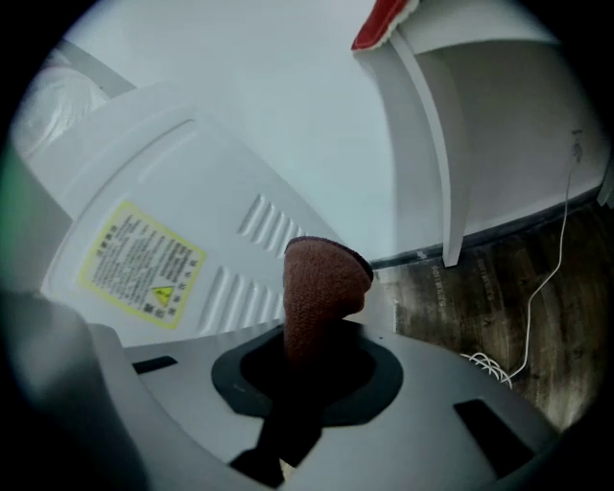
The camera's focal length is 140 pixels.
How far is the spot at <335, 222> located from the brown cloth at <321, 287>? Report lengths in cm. 42.4
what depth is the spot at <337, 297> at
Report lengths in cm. 8.1
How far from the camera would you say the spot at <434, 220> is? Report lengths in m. 0.377
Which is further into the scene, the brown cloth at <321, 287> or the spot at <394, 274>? spot at <394, 274>
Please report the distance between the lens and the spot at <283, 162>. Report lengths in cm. 33.2
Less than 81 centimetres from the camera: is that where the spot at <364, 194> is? yes
